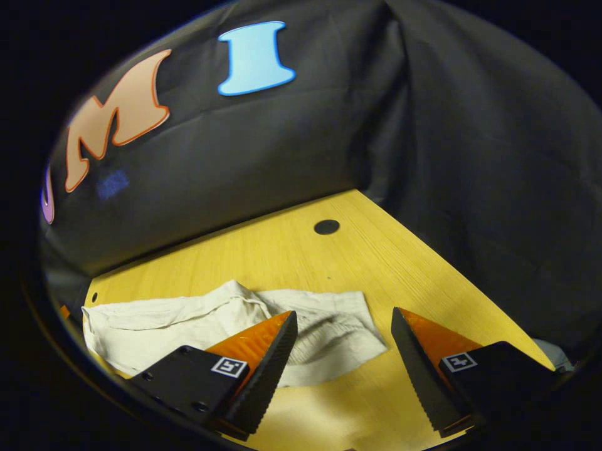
The camera sees the spot at pixel (411,196) at a depth of 563 mm.
The spot at pixel (476,269) lies at roughly 393 mm from the camera.
The z-distance from the camera to the spot at pixel (360,299) is 244 mm.
The front-to-back separation from the spot at pixel (421,273) back to the spot at pixel (425,166) is 214 mm.
Ranking the spot at pixel (276,349) and the spot at pixel (355,208) by depth, the farther comes out as the spot at pixel (355,208).
The spot at pixel (411,196) and the spot at pixel (360,299) sit about 473 mm from each other.
The real-world distance between the spot at pixel (425,166) and the spot at pixel (276,349) is approximately 601 mm.
